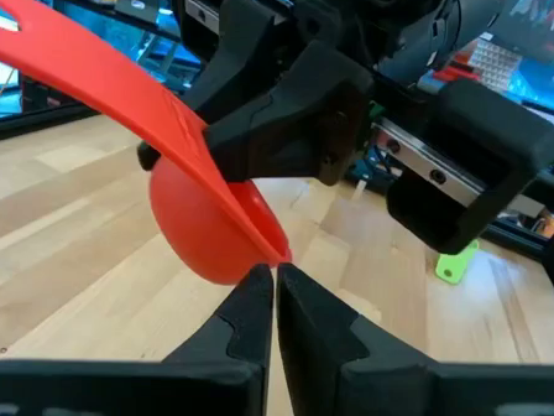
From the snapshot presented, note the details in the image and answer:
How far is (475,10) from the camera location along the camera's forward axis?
21.5 centimetres

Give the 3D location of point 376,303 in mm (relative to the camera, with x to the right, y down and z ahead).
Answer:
(104, 102, 439)

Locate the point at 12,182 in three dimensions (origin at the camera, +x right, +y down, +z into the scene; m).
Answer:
(-0.282, -0.027, 0.397)

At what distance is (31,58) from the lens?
8.5cm

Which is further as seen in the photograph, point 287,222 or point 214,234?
point 287,222

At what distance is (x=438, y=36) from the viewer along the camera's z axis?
0.645 feet

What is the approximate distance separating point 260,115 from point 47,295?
0.246 metres

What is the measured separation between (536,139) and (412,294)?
36.2 cm

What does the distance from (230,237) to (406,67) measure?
0.119 metres

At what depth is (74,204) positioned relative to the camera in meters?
0.402

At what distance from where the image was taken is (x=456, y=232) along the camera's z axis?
179 millimetres

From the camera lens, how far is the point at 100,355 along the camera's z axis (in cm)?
26.9

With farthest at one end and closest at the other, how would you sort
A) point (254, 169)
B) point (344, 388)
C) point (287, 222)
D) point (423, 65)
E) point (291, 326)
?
point (287, 222) → point (423, 65) → point (254, 169) → point (291, 326) → point (344, 388)

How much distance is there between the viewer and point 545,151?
148 mm

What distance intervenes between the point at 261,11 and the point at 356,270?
364 mm

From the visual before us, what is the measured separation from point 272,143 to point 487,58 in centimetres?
133.9

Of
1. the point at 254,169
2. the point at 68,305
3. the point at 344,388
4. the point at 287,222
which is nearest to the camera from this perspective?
the point at 344,388

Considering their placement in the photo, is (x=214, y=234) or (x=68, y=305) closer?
(x=214, y=234)

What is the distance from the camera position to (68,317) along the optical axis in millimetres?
285

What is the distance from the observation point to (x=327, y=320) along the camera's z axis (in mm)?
73

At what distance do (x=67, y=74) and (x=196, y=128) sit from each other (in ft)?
0.185

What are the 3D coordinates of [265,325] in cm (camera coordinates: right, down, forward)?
(-0.2, 2.1, 7.1)

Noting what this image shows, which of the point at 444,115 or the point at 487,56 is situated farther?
the point at 487,56
